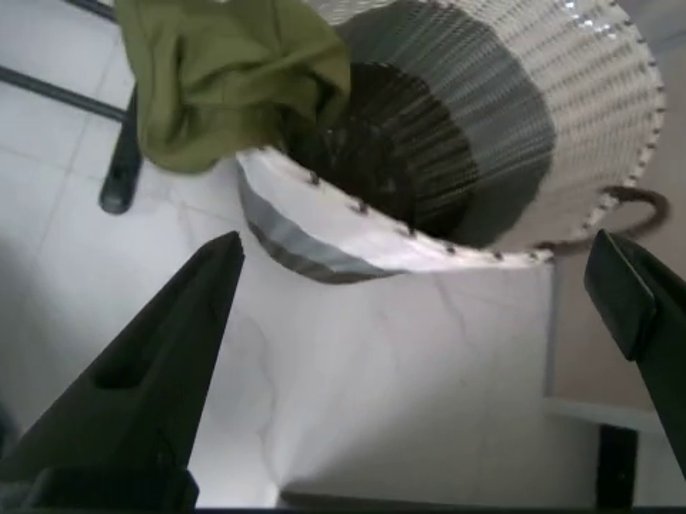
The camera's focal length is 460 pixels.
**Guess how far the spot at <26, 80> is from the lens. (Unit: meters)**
It's 0.636m away.

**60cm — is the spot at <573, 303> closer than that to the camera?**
no

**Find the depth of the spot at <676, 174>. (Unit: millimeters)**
Somewhere near 887mm.

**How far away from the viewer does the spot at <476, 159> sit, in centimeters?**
Depth: 77.2cm.

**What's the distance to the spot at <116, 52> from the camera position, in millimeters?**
Close to 690mm.

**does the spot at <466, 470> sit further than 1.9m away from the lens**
no

